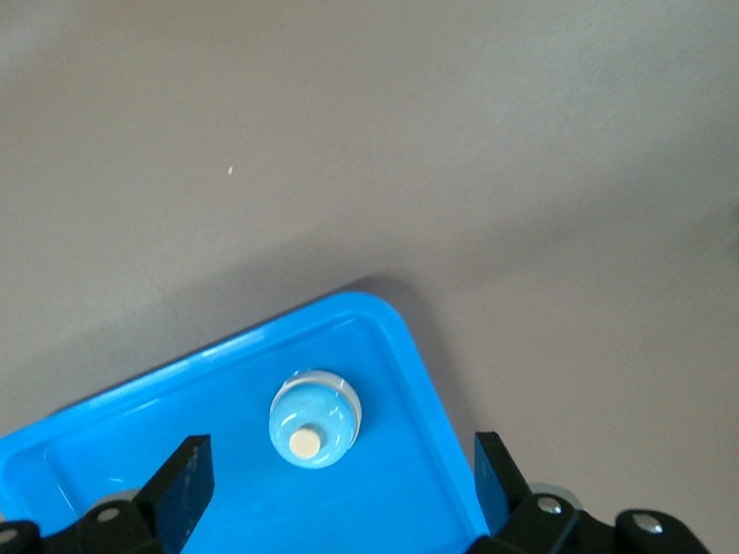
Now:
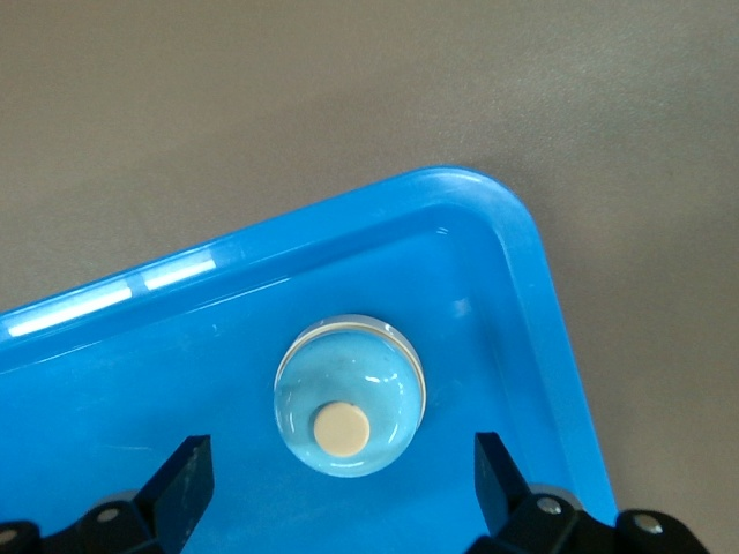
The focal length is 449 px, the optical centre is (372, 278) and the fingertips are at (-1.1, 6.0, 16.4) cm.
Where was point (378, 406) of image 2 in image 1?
[326, 428]
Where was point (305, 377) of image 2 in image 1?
[285, 413]
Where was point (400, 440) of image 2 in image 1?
[341, 445]
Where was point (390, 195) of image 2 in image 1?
[323, 309]
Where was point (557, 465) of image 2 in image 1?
[439, 459]
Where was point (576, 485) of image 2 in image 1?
[451, 472]
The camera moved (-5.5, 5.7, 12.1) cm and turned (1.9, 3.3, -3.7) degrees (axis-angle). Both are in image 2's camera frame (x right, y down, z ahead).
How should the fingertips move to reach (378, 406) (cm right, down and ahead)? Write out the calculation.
Match in image 1: (326, 428)
Lens distortion: small
Without the rotation = (326, 428) rotated by (-1.9, -3.3, 3.7) degrees = (289, 442)
Shift in x = 289 − 378 = -89 px
Pixels from centre = 289 − 372 = -83 px
Depth = (focal length × move right − pixels from centre × move ahead) / shift = (449 × (-5.5) − (-83) × 12.1) / (-89) = (-2469.5 − (-1004.3)) / (-89) = -1465.2 / (-89) = 16.5 cm
Right of the camera = (x − centre x) × depth / focal length = (378 − 372) × 16.5 / 449 = 0.2 cm
Down from the camera = (y − centre y) × depth / focal length = (406 − 278) × 16.5 / 449 = 4.7 cm
Offset = (right, down, depth) − fingertips = (0.2, 4.7, 16.5) − (-1.1, 6.0, 16.4) = (1.3, -1.3, 0.1) cm
Between the fingers? maybe
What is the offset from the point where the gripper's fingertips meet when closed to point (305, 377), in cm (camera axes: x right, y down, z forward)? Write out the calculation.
Match in image 1: (285, 413)
Lens distortion: small
Without the rotation = (285, 413) rotated by (-1.9, -3.3, 3.7) degrees = (247, 424)
Shift in x = 247 − 305 = -58 px
Pixels from centre = 247 − 372 = -125 px
Depth = (focal length × move right − pixels from centre × move ahead) / shift = (449 × (-5.5) − (-125) × 12.1) / (-58) = (-2469.5 − (-1512.5)) / (-58) = -957 / (-58) = 16.5 cm
Right of the camera = (x − centre x) × depth / focal length = (305 − 372) × 16.5 / 449 = -2.5 cm
Down from the camera = (y − centre y) × depth / focal length = (377 − 278) × 16.5 / 449 = 3.6 cm
Offset = (right, down, depth) − fingertips = (-2.5, 3.6, 16.5) − (-1.1, 6.0, 16.4) = (-1.4, -2.4, 0.1) cm
Between the fingers? no
